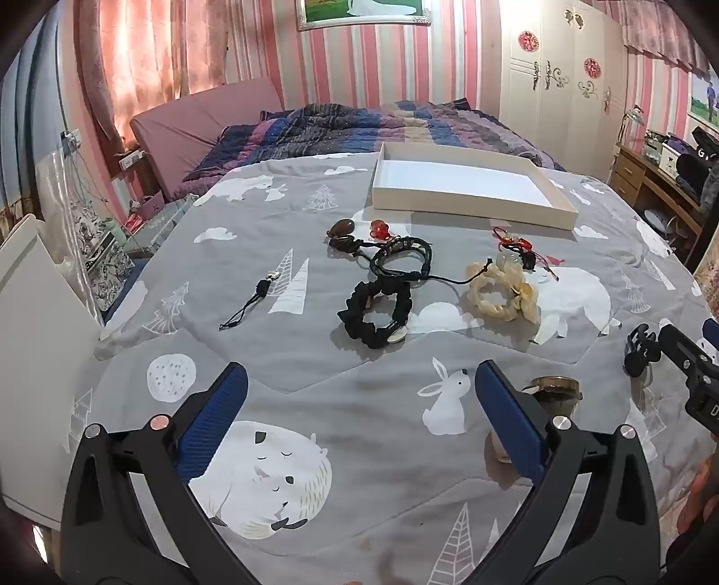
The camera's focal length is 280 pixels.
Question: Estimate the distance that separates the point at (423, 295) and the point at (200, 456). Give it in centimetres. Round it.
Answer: Approximately 24 cm.

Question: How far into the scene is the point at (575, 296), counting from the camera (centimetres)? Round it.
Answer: Approximately 25 cm.

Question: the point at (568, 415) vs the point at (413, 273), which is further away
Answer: The point at (413, 273).

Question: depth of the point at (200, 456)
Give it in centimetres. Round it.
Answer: Approximately 6 cm.

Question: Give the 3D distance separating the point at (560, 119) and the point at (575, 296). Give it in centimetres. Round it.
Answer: Approximately 277 cm.

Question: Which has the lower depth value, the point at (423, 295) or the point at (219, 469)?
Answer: The point at (219, 469).

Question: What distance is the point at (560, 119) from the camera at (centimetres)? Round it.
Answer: Approximately 176 cm.

